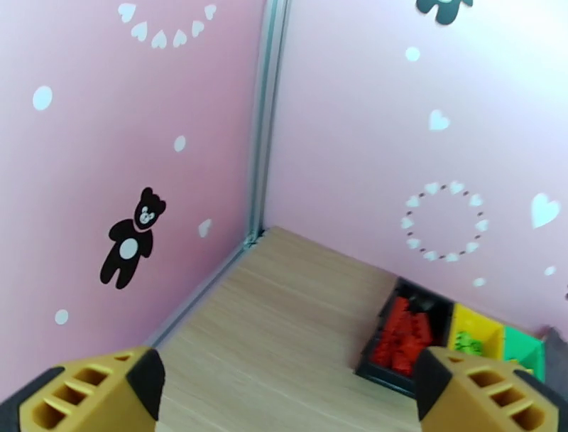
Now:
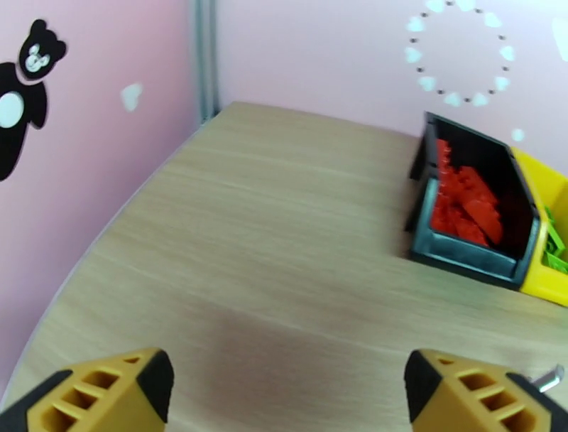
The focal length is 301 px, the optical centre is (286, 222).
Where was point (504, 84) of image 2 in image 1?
[474, 248]
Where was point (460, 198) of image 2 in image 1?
[403, 339]
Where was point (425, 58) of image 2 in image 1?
[415, 226]
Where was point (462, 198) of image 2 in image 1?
[404, 340]
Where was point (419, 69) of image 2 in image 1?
[409, 233]
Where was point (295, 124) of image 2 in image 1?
[314, 259]
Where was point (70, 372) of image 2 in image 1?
on the gripper
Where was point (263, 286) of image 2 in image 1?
[275, 373]
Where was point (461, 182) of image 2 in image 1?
[411, 325]
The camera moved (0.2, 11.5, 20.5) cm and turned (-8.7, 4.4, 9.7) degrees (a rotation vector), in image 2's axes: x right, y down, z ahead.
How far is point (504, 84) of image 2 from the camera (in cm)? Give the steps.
Same point in image 1: (474, 248)
Lens distortion: too large to triangulate
Depth by eye ≈ 30.1 cm
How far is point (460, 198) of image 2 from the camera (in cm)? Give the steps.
Same point in image 1: (403, 339)
Lens distortion: too large to triangulate
Depth by eye ≈ 26.6 cm
